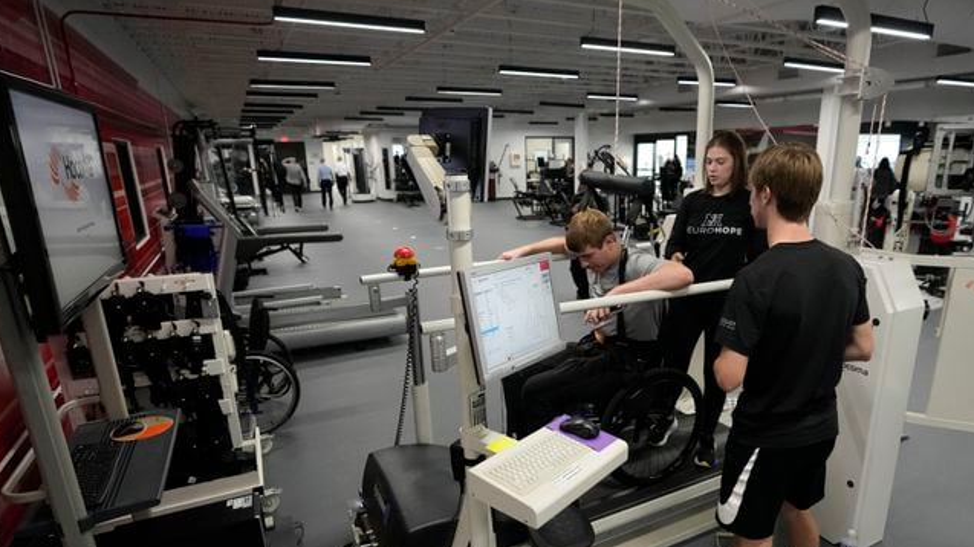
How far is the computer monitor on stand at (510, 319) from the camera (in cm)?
158.5
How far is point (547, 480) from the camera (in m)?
1.36
